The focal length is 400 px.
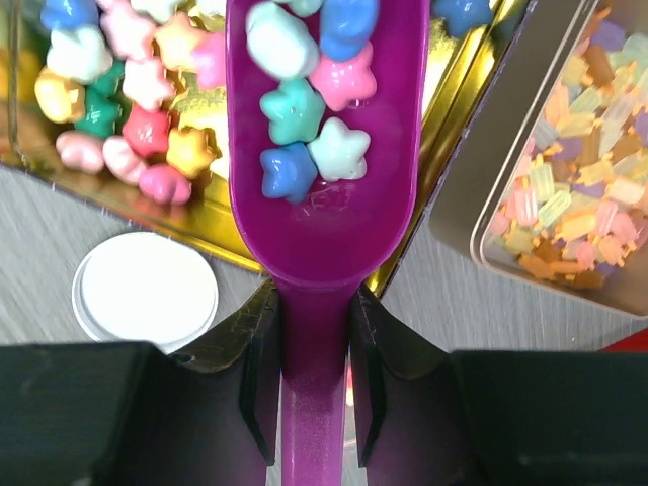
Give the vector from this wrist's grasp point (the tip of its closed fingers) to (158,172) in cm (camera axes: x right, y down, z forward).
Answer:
(-7.6, -5.1, 3.7)

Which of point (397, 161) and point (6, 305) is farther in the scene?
point (6, 305)

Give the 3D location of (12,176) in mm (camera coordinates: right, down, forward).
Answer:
(-173, -37, 217)

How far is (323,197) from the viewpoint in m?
0.130

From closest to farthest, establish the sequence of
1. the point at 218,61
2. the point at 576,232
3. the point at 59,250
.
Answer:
the point at 218,61, the point at 59,250, the point at 576,232

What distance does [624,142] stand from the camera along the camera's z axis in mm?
298

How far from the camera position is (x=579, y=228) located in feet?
1.002

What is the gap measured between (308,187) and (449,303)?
0.228 m

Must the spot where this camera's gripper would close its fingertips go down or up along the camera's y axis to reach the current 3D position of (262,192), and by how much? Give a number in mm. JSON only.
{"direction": "up", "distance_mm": 34}

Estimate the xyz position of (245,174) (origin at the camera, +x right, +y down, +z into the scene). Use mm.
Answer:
(-24, -21, 120)

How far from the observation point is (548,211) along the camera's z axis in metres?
0.296

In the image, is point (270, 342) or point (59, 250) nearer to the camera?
point (270, 342)

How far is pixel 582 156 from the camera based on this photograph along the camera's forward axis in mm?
290

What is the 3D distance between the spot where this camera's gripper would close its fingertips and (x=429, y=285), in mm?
181

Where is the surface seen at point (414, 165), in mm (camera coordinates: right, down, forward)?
(27, -23, 118)

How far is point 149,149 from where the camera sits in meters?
0.186

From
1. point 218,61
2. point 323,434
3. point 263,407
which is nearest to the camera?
point 263,407

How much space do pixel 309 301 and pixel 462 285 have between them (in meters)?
0.230

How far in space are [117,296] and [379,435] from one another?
0.756ft

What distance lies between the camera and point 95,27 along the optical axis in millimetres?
161

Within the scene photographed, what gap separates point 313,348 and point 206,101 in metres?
0.130

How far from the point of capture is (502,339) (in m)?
0.347

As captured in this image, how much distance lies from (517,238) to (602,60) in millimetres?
135

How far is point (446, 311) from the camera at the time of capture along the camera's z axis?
321 mm

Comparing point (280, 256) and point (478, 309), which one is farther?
point (478, 309)

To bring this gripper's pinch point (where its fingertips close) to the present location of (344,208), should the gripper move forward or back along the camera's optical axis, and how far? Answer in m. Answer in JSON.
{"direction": "back", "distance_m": 0.020}

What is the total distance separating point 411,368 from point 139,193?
6.38 inches
